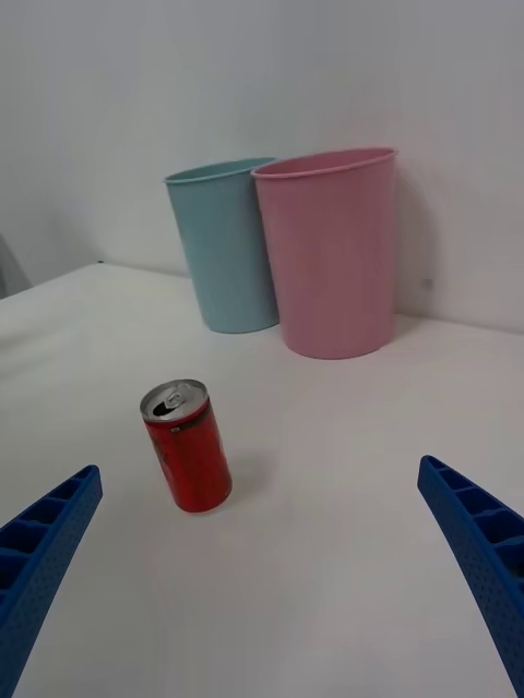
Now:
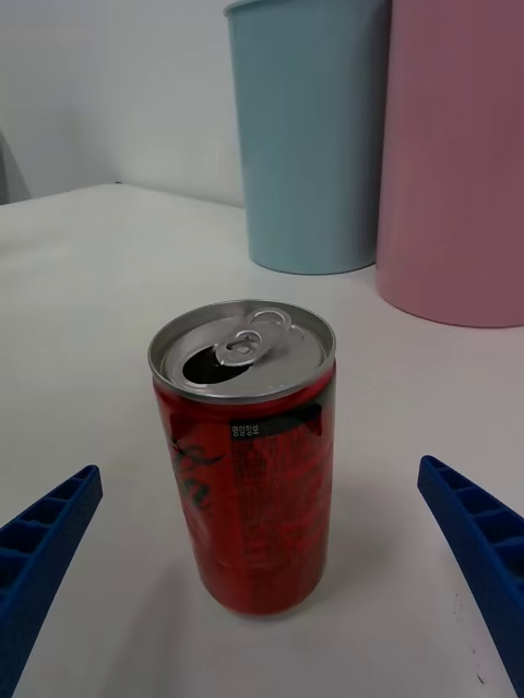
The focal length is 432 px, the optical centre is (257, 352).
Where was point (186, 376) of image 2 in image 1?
[154, 414]
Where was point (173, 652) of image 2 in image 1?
[165, 531]
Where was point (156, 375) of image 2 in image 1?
[143, 415]
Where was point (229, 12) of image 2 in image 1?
[167, 184]
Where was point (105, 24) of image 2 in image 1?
[76, 149]
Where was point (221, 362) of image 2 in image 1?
[166, 407]
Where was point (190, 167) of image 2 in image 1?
[154, 249]
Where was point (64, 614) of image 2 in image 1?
[116, 527]
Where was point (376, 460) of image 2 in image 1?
[263, 443]
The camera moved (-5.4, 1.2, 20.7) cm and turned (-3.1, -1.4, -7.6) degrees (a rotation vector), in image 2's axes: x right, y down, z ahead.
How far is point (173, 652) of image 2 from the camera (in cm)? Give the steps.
Same point in image 1: (165, 531)
Lens distortion: too large to triangulate
Depth ≈ 14.6 cm
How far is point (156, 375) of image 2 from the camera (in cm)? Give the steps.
Same point in image 1: (143, 415)
Lens distortion: small
Without the rotation = (143, 415) rotated by (3.1, 1.4, 7.6) degrees = (149, 376)
Parallax in x = 149 - 156 = -7 px, too small to triangulate
Depth ≈ 11.1 cm
